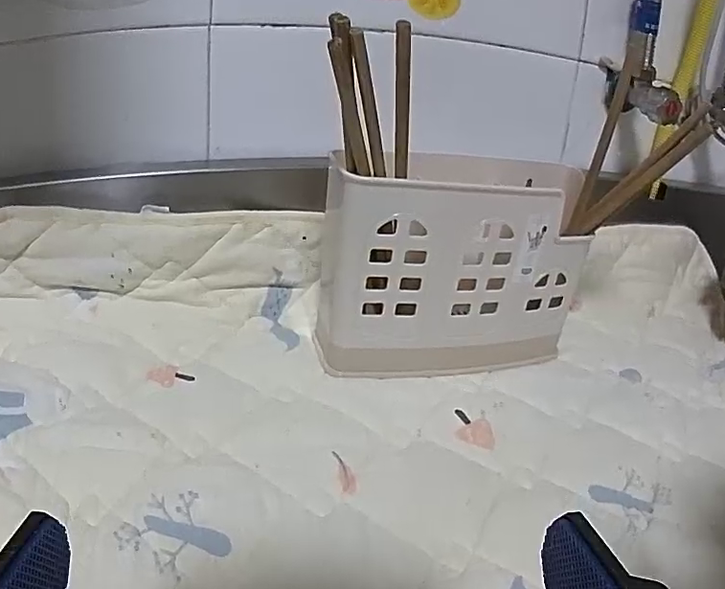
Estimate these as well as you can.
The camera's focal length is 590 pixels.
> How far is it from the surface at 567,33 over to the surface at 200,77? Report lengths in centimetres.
32.7
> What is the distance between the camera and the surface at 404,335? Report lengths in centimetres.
40.0
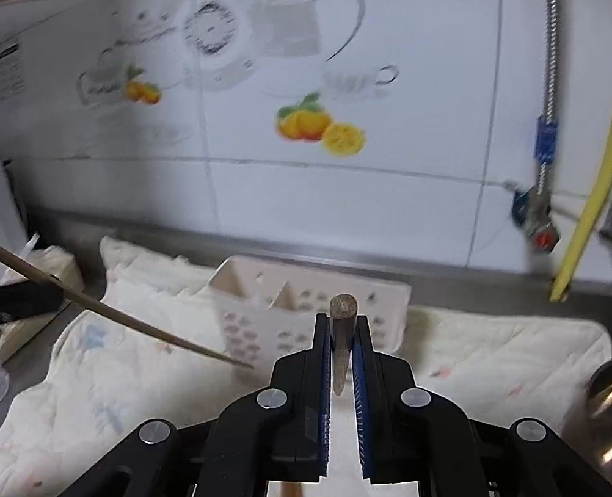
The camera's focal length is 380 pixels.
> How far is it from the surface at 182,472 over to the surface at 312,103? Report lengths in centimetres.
37.5
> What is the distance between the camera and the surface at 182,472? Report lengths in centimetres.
6.7
